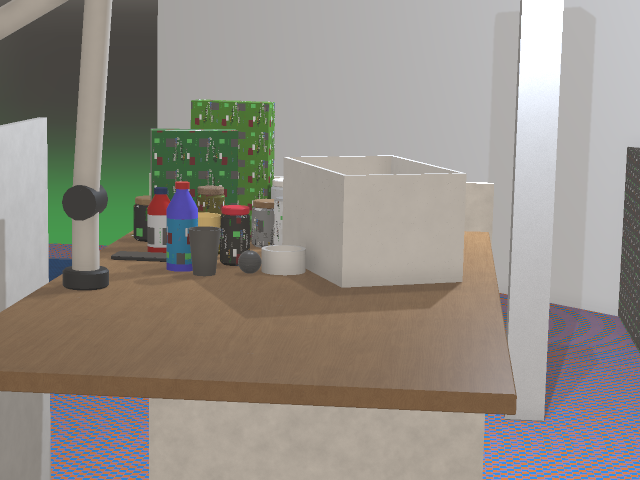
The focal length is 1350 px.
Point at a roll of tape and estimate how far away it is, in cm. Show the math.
Position in the image: (283, 260)
Opposite edges: (262, 260), (305, 260)
Apparent size = 305 - 262 = 43 px
True size ~ 8.8 cm
Distance = focal length * true size / apparent size = 1350 * 8.8 / 43 = 276.3 cm
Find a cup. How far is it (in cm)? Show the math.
Position in the image: (204, 249)
Opposite edges: (191, 251), (217, 251)
Apparent size = 217 - 191 = 26 px
True size ~ 5.2 cm
Distance = focal length * true size / apparent size = 1350 * 5.2 / 26 = 270.0 cm
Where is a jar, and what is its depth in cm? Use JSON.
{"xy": [262, 222], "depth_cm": 309.0}
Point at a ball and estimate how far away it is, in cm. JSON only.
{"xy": [249, 261], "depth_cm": 274.7}
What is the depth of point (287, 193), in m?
2.946
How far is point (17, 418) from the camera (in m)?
3.342
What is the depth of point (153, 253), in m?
2.946
